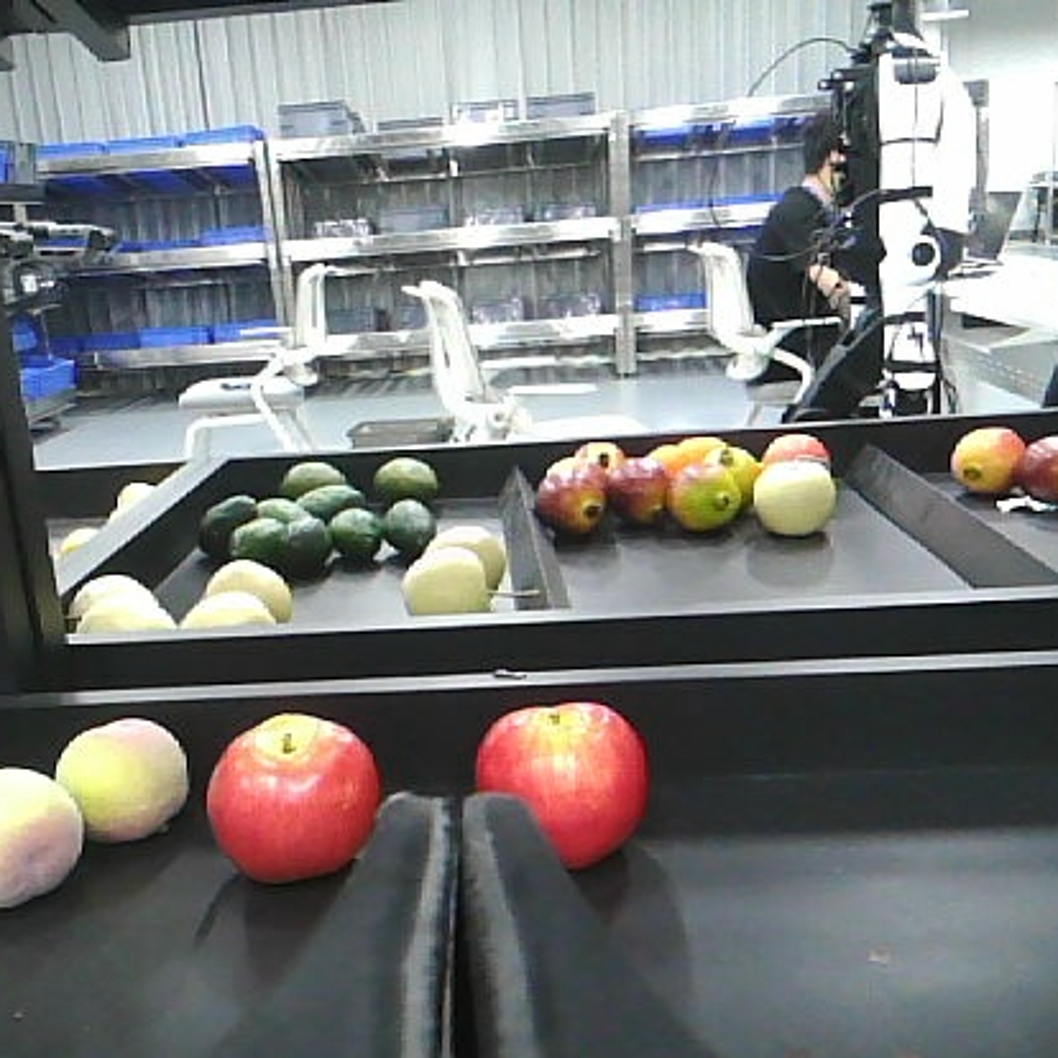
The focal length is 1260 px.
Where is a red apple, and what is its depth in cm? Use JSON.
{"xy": [573, 760], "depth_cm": 69.3}
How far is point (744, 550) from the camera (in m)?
1.306
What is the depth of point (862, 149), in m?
2.250
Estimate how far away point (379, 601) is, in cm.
121.5
